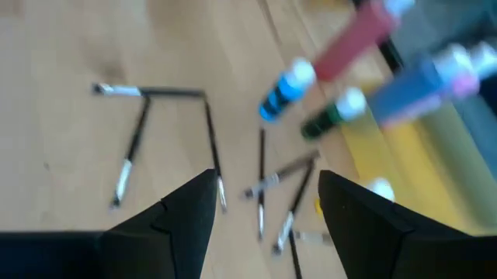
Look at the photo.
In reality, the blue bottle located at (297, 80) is 33 mm wide.
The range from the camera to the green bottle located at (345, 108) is 292 mm.
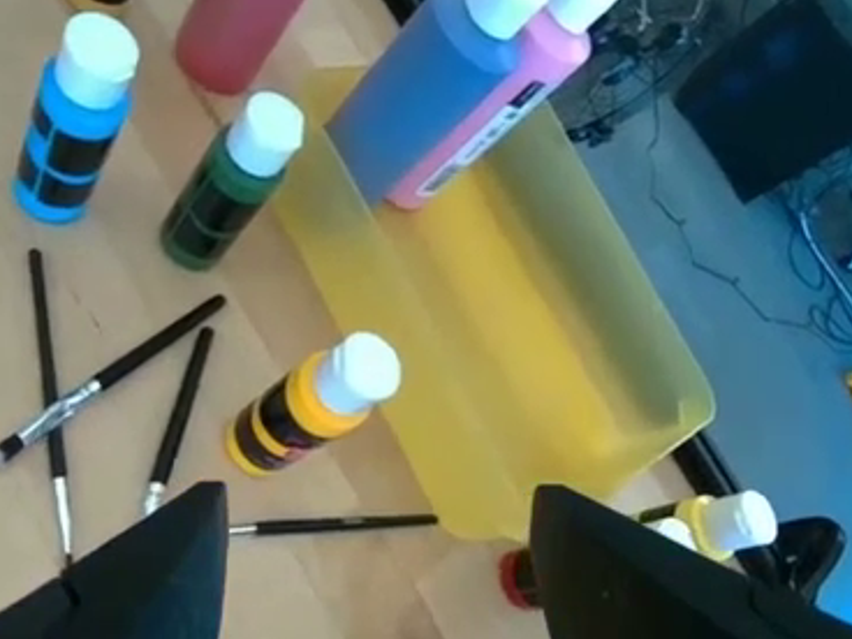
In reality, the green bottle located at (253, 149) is 31 mm wide.
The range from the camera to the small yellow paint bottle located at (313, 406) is 291 mm.
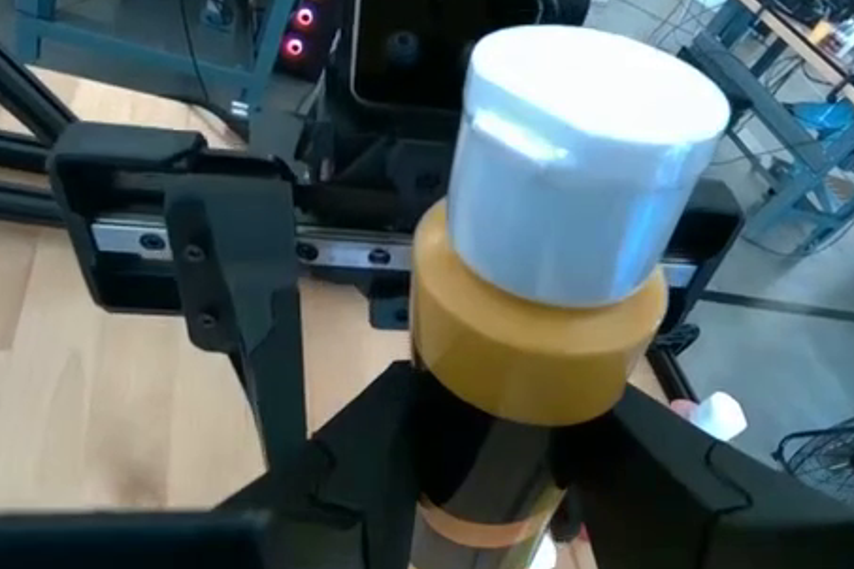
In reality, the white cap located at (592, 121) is 25 mm wide.
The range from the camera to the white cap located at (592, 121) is 59 mm.
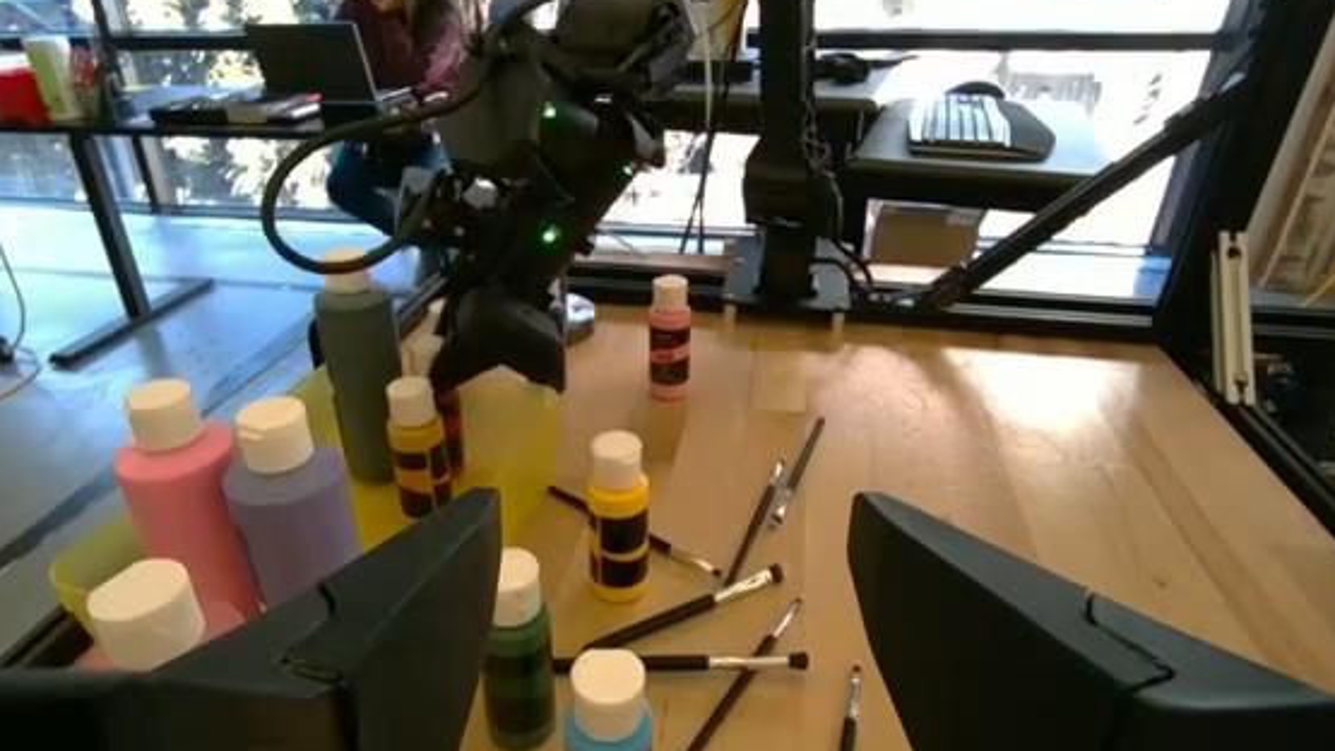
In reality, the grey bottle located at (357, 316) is 47 mm wide.
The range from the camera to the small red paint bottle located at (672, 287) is 615 mm.
